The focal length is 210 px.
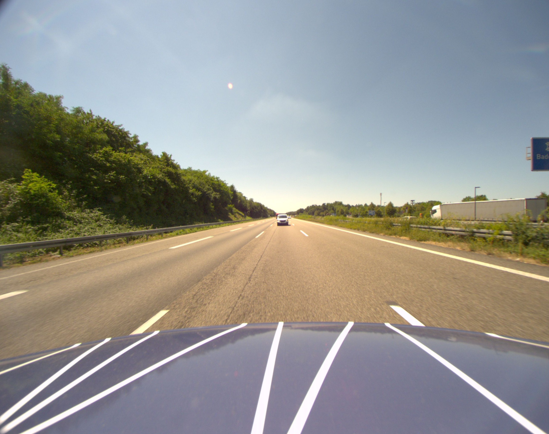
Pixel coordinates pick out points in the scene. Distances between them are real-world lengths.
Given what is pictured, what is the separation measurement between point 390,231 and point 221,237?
1281 cm

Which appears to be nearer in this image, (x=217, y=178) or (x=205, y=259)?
(x=205, y=259)

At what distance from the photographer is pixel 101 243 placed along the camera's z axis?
1365cm

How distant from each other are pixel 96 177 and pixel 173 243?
42.1 feet

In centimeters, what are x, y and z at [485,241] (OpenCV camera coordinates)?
(849, 98, 799)

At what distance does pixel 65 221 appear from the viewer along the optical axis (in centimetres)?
1351

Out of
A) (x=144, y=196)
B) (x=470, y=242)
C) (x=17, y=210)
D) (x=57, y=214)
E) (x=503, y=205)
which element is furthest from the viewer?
(x=503, y=205)

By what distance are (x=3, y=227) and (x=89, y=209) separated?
24.8 feet

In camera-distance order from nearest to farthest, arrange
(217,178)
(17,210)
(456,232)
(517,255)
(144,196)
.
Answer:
(517,255), (456,232), (17,210), (144,196), (217,178)

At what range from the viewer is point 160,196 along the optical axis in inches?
1013

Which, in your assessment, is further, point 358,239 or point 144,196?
point 144,196

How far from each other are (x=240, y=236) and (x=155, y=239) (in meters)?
6.83

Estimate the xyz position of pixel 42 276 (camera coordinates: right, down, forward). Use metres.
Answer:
(-7.09, 1.82, 6.58)

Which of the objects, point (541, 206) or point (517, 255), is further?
point (541, 206)

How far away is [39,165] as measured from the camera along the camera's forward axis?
53.3 feet

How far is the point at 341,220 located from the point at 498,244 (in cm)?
2154

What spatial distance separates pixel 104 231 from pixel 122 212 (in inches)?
153

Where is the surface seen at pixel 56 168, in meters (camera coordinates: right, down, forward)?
(-17.76, -3.97, 17.59)

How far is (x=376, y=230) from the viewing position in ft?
51.5

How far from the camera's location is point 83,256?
9.99 m

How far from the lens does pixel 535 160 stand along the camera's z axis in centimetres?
1753

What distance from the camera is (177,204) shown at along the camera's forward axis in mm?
28703

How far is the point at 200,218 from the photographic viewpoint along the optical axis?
118 ft
